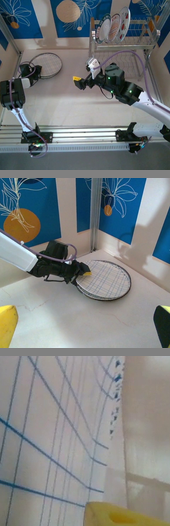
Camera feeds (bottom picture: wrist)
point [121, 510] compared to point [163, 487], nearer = point [121, 510]
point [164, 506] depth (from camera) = 634 mm
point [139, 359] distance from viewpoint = 400 mm
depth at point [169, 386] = 418 mm
